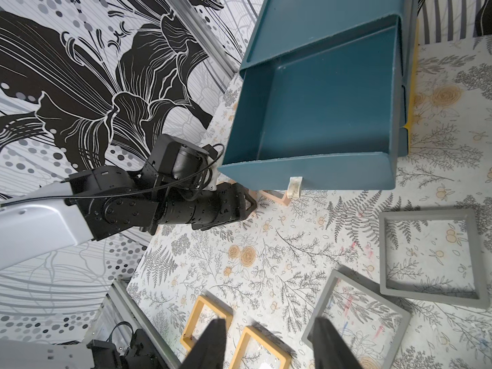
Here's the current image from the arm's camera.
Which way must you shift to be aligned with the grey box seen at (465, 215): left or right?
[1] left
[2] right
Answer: [2]
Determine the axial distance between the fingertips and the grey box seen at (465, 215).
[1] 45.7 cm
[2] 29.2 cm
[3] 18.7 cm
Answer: [3]
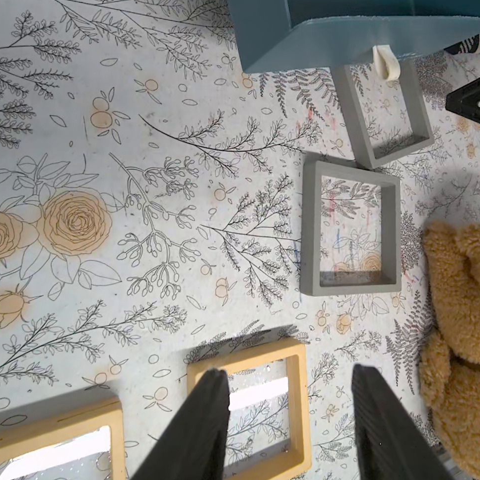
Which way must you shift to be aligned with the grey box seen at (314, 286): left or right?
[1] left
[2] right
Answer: [2]
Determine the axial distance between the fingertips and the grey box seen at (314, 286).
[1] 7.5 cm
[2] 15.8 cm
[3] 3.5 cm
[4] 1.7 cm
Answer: [2]
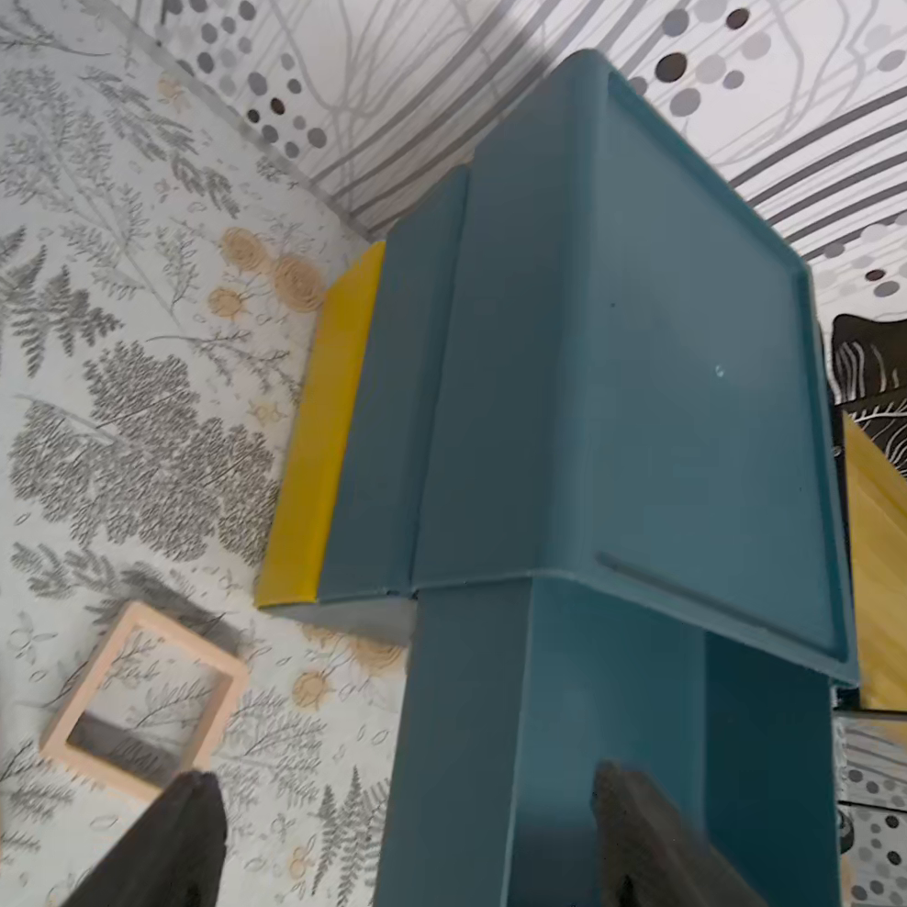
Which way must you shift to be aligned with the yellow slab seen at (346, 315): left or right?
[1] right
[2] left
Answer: [2]
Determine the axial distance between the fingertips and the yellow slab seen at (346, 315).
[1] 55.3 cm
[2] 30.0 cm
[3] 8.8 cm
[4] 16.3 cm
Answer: [2]
